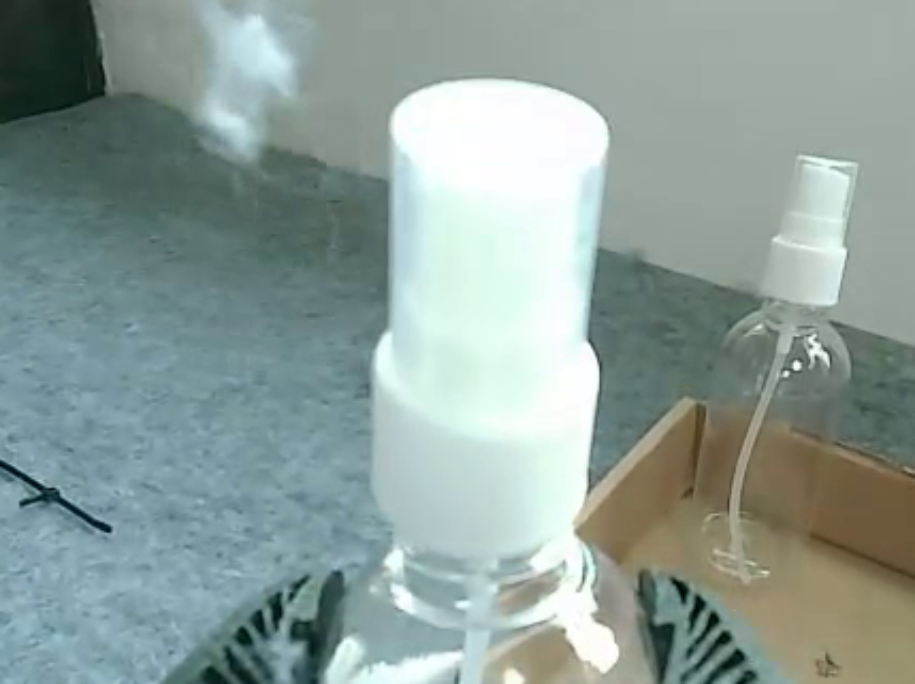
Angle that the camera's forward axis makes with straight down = 58°
